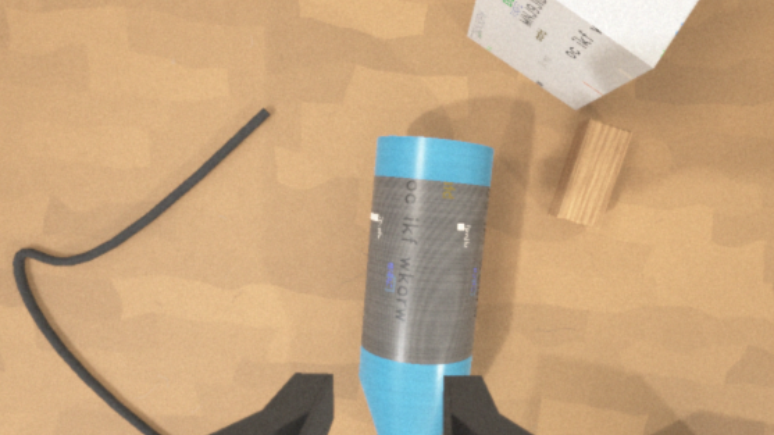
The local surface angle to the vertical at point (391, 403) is 60 degrees.
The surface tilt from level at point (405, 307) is 15 degrees.
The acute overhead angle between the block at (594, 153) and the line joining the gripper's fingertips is 74 degrees.
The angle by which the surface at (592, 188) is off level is 0 degrees.
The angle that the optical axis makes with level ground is 85 degrees.
